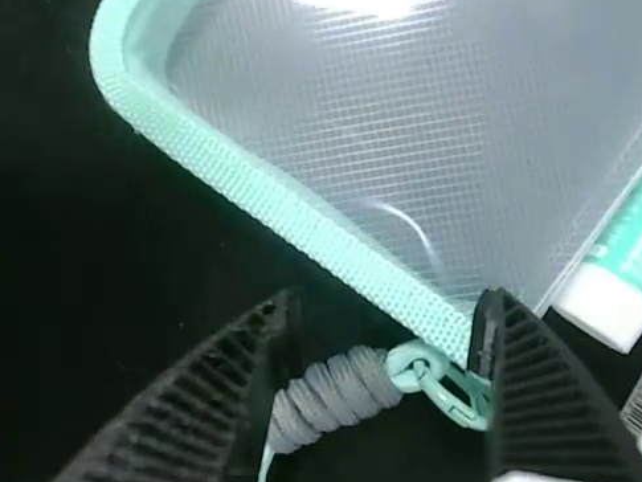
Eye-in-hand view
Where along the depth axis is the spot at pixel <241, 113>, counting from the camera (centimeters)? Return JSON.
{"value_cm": 15.2}
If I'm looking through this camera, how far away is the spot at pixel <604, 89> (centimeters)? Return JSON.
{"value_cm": 14.2}
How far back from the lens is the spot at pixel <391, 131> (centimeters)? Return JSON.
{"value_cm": 14.7}
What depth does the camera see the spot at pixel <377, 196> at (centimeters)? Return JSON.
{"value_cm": 14.8}
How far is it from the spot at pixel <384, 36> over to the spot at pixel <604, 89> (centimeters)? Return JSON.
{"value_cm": 5.5}
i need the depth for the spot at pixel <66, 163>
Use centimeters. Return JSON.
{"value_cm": 15.9}
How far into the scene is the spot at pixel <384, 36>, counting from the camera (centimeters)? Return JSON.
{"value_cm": 14.7}
